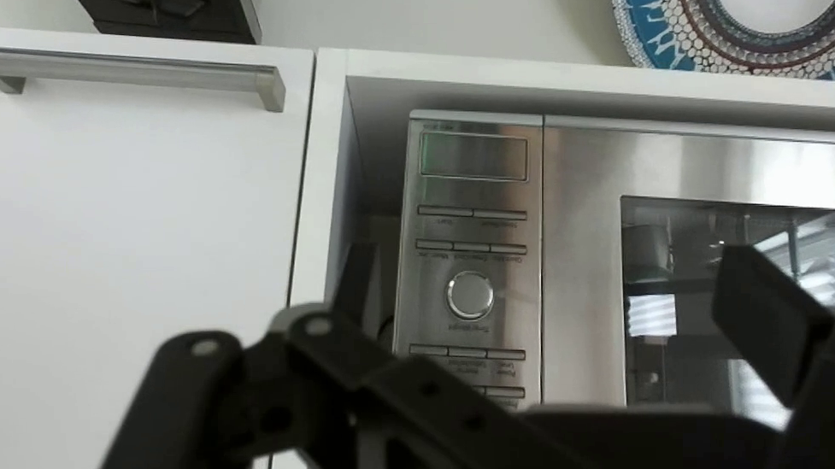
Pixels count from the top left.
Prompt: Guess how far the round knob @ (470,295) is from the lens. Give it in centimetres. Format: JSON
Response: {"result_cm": 36.7}

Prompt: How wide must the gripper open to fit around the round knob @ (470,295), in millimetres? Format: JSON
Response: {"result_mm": 28}

